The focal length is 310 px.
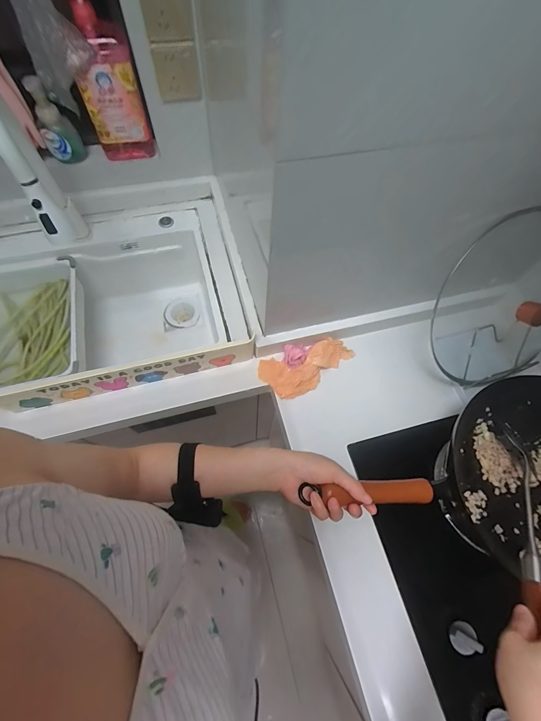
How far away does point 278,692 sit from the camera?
1008 millimetres

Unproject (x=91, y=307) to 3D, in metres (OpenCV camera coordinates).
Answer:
(-0.505, -0.149, 0.868)

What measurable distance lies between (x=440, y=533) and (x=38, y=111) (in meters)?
1.096

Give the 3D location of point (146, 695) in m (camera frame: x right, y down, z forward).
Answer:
(-0.074, 0.201, 0.184)

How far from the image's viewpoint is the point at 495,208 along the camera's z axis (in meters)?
0.523

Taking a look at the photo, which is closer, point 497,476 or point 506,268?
point 497,476

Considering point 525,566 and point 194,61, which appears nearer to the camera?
point 525,566

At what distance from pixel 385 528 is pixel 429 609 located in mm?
127

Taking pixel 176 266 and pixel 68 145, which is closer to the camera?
pixel 68 145

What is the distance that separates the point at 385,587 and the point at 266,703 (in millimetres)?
929

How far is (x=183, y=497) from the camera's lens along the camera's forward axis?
42.6 cm

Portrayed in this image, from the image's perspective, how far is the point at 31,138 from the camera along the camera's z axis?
641 millimetres

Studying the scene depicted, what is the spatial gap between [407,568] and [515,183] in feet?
2.206

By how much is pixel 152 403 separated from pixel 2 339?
416 millimetres

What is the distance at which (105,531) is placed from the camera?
22.4 cm

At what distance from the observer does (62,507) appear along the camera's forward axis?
0.721ft

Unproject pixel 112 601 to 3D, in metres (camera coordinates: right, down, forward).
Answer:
(-0.103, 0.158, 0.202)

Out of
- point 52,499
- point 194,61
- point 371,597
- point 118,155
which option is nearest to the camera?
point 52,499

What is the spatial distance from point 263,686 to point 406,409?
1080mm

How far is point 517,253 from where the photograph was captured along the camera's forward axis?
1.918ft

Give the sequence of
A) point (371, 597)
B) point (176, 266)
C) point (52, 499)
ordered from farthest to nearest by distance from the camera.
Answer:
point (176, 266)
point (371, 597)
point (52, 499)

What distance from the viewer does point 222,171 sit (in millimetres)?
777

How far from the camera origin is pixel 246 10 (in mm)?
510
